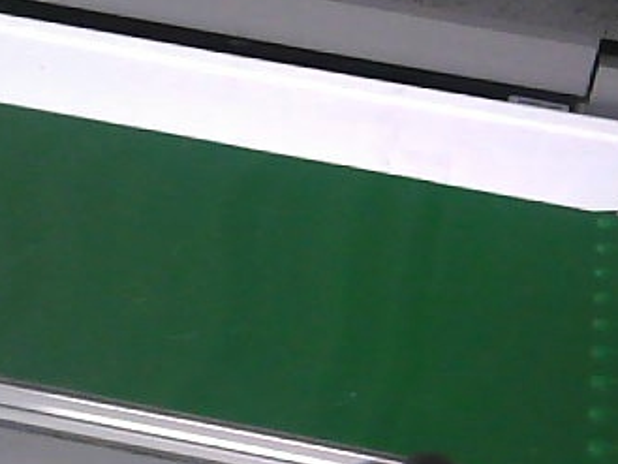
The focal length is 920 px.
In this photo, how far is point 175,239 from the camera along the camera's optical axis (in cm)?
37.4

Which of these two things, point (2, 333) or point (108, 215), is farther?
point (108, 215)

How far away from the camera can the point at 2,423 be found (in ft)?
1.102

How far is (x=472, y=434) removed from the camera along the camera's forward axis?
30.5cm

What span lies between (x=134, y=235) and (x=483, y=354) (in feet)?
0.477

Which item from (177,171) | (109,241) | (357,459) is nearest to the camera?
(357,459)

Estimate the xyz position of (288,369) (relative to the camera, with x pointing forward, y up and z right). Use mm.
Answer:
(325, -48, -7)

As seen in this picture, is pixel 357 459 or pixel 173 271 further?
pixel 173 271

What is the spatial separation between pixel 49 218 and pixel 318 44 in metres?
0.260

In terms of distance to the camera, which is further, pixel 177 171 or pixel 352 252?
pixel 177 171

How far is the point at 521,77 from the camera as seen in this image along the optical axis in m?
0.568

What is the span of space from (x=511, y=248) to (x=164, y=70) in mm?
295

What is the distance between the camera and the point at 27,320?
0.340 meters

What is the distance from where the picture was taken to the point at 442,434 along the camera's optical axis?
1.001ft

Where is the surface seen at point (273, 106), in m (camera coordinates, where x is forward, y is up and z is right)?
(0.564, 0.075, -0.021)

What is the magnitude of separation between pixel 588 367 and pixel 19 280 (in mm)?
212

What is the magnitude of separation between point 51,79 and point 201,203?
0.231 m

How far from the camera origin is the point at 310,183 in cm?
40.1

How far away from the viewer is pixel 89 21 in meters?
0.622

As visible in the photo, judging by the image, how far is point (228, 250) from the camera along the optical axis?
0.370 m

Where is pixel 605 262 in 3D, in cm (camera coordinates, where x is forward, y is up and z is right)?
(36.7, -1.2, 12.1)

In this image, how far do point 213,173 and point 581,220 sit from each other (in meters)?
0.159

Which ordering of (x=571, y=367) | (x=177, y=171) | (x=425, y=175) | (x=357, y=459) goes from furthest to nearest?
1. (x=425, y=175)
2. (x=177, y=171)
3. (x=571, y=367)
4. (x=357, y=459)
